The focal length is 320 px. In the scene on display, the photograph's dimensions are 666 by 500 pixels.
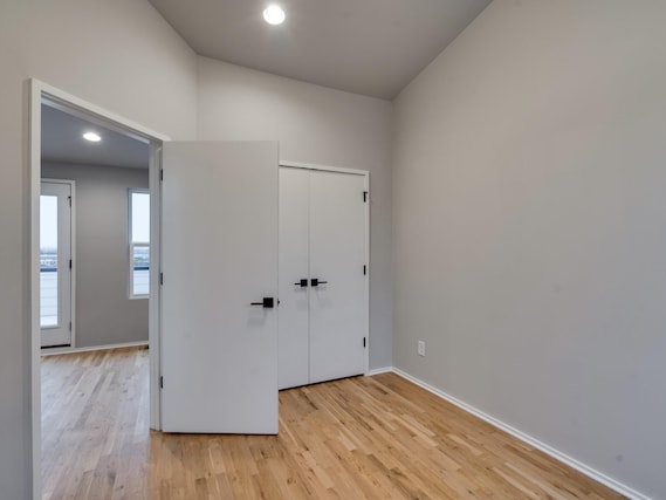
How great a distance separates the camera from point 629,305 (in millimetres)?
1659

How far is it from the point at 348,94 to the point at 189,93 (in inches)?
60.8

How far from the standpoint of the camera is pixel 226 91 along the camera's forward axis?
9.26 ft

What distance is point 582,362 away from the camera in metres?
1.86

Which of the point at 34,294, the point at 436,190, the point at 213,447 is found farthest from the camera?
the point at 436,190

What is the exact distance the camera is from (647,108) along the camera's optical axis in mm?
1577

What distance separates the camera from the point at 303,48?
267 cm

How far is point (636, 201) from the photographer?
64.1 inches

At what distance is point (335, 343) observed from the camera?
322 centimetres

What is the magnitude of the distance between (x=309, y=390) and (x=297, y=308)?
0.77m

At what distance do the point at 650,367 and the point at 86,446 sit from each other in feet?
11.0

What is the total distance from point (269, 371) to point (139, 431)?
1048 millimetres

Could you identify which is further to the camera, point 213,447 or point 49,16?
point 213,447

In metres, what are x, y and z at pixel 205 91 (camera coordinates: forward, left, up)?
(2.75, 1.09, 1.36)

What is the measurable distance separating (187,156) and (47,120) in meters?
1.88

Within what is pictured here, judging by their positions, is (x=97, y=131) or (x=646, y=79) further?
(x=97, y=131)

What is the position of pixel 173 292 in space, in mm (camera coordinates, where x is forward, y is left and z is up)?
(2274, 1127, -299)

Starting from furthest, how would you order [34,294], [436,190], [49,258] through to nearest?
[49,258]
[436,190]
[34,294]

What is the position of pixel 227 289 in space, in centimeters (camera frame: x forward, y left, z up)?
(229, 75, -28)

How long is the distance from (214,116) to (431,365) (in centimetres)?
296

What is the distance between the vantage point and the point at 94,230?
172 inches

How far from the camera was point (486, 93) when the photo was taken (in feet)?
7.96

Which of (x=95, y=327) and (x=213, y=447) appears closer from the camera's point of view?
(x=213, y=447)
